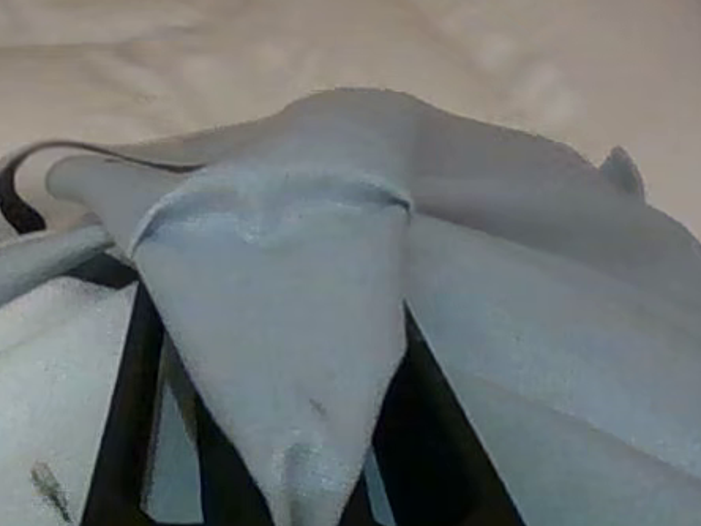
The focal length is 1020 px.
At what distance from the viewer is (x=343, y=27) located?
94.3 cm

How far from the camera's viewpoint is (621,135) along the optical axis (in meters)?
0.838

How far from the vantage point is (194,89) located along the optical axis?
892 millimetres

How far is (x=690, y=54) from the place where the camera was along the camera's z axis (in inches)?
37.28
